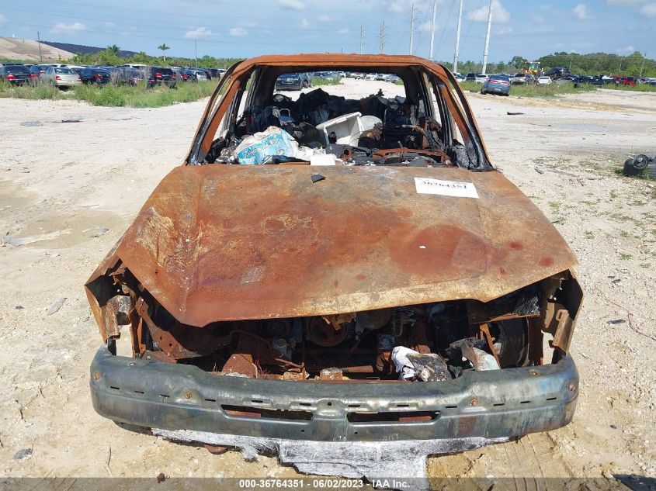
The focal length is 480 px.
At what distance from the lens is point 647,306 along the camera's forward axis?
3855mm

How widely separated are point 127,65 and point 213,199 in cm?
3918

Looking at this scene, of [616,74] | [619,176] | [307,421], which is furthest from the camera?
[616,74]

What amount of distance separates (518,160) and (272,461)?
28.3 ft

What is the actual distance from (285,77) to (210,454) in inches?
483

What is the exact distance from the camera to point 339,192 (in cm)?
255

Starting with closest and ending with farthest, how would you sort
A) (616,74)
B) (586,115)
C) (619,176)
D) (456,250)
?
(456,250) < (619,176) < (586,115) < (616,74)

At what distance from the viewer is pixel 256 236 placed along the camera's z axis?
221 cm

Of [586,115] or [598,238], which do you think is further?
[586,115]

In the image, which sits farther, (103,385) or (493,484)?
(493,484)

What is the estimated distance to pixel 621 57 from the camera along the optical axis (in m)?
61.4

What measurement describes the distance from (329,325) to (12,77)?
92.9 ft

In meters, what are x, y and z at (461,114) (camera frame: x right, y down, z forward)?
(0.89, -0.87, 3.21)

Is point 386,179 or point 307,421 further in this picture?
point 386,179

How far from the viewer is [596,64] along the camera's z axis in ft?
206

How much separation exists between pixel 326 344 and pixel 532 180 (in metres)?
6.63

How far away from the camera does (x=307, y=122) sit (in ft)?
14.5

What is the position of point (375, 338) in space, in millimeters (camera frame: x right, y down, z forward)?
(247, 486, 2523)

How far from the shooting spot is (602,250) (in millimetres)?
4980

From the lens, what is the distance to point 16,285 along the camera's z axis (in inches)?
159

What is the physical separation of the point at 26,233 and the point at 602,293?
5718 millimetres

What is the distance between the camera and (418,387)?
178 centimetres

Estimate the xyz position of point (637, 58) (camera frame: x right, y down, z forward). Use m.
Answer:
(37.08, -22.40, 57.91)
